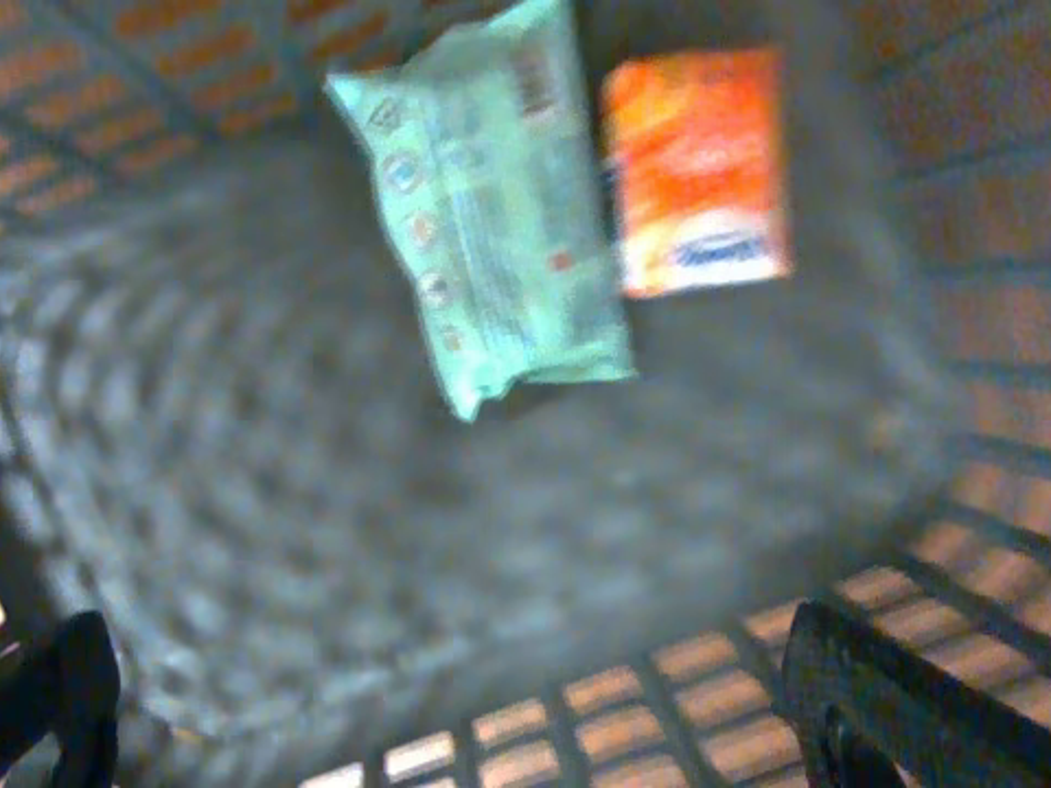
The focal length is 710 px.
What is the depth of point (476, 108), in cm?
21.3
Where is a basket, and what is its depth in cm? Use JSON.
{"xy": [99, 408], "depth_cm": 26.9}
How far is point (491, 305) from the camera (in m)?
0.225
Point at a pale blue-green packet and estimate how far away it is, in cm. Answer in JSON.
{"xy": [469, 119], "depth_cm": 21.4}
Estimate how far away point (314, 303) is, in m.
0.261
